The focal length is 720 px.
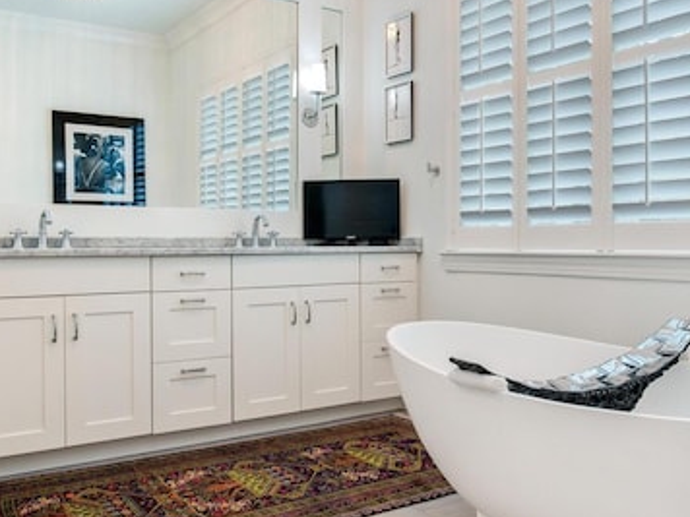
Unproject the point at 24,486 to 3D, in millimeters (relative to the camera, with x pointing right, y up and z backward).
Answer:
(-1221, -878, -2898)

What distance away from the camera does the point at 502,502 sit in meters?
1.84

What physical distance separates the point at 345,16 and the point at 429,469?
9.11ft

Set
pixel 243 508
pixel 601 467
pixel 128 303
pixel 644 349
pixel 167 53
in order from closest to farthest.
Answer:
pixel 601 467 < pixel 644 349 < pixel 243 508 < pixel 128 303 < pixel 167 53

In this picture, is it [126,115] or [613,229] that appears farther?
[126,115]

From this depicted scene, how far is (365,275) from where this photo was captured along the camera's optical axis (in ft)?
12.5

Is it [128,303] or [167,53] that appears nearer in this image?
[128,303]

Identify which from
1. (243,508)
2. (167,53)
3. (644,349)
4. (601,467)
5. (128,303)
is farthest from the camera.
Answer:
(167,53)

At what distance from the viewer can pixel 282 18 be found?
4.20m

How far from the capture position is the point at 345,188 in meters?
4.07

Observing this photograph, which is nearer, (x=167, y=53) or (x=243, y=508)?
(x=243, y=508)

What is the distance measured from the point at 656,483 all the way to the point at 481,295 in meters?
2.14

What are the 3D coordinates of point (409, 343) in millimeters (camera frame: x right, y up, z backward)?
(243, -312, -2622)

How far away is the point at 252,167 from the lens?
4052 mm

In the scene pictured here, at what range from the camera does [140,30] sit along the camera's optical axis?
375 centimetres

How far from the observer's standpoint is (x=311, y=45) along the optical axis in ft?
14.1

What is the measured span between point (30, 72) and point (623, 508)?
125 inches

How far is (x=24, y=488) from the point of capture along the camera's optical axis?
2.87 m

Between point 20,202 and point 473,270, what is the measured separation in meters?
2.15

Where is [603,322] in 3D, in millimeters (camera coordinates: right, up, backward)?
(1059, -261, -2842)

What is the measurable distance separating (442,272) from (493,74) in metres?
1.06

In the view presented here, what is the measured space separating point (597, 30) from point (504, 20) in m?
0.62

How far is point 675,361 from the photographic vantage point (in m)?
1.99
